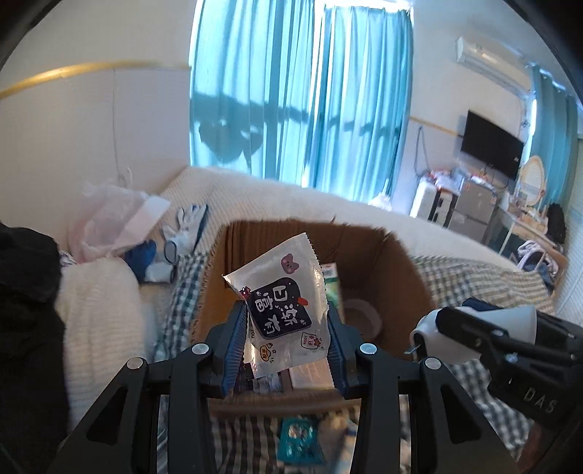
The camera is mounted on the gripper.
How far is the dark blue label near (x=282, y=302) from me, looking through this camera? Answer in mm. Along the camera's viewing axis, the dark blue label near (x=282, y=302) is 107mm out.
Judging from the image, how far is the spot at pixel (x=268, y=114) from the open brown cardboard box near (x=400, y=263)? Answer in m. The actual distance between the spot at pixel (x=268, y=114) and the open brown cardboard box near (x=400, y=263) is close to 1.303m.
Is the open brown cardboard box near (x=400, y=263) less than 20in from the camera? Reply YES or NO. YES
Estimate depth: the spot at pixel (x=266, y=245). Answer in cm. The distance between the lens and the spot at pixel (x=266, y=245) is 33.5cm.
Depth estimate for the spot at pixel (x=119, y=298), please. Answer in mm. The spot at pixel (x=119, y=298) lies at roughly 294mm from the camera.
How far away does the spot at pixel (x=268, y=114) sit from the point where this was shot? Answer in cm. The range from the camera to the spot at pixel (x=268, y=114) is 123.2cm.
